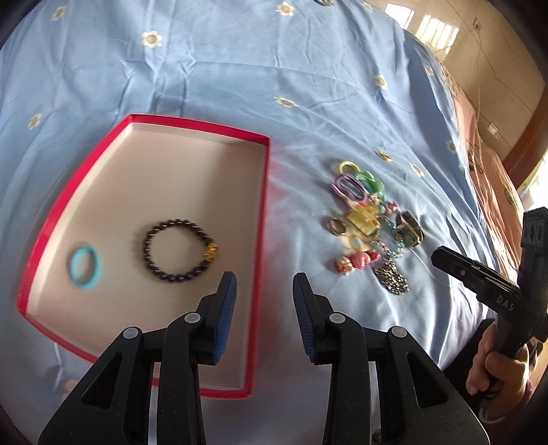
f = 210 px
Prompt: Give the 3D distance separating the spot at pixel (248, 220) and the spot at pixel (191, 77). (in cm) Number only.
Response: 35.1

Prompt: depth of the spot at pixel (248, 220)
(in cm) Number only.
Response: 21.3

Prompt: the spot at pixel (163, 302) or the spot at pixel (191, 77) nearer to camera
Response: spot at pixel (163, 302)

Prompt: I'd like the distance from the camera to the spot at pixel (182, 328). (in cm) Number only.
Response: 7.0

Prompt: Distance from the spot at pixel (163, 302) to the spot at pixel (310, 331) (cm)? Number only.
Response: 12.6

